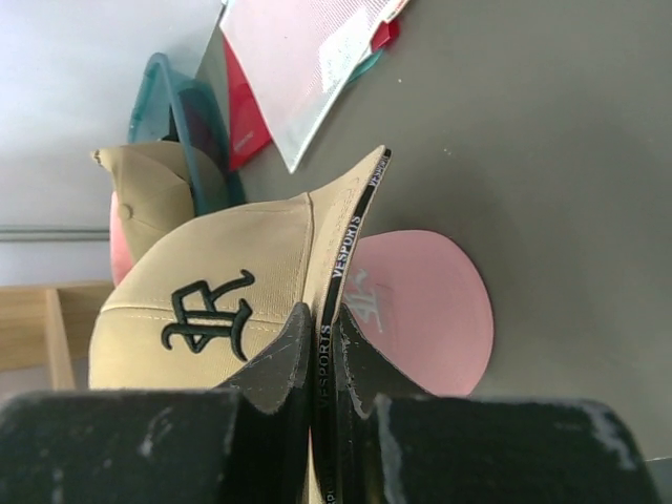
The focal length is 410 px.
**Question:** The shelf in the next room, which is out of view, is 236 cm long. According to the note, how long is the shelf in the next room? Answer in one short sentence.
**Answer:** The shelf in the next room is 236 cm long.

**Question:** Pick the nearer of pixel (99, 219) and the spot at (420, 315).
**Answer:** The spot at (420, 315).

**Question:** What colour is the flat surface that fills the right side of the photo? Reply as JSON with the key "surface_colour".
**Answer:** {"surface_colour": "grey"}

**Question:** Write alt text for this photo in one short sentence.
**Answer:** A black gripper holds a tan cap with a black emblem above a grey surface.

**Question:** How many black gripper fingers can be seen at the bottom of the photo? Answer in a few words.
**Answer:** Two gripper fingers

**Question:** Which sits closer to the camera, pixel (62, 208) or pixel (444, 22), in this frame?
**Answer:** Pixel (444, 22).

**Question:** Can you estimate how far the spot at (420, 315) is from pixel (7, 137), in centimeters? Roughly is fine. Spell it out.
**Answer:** Seventy-seven centimetres.

